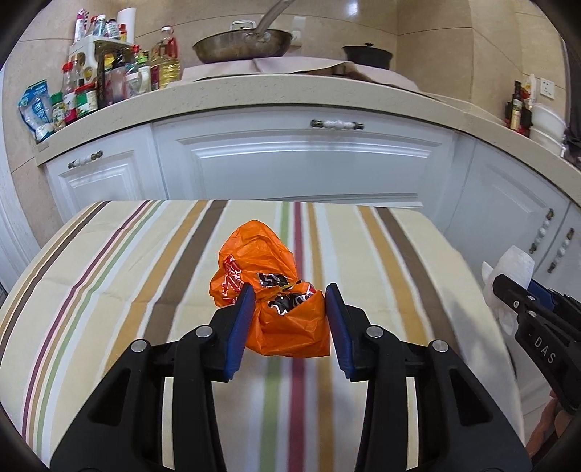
how much further is the spot at column 284, row 217 than the spot at column 380, row 302 from the cam
(in centimetres) Number only. -> 13.0
How far from the camera would you say the spot at column 359, row 70 is? (in centimetres) Number only. -> 40.0
Less than 100 cm between the lens and the spot at column 351, row 191? -> yes
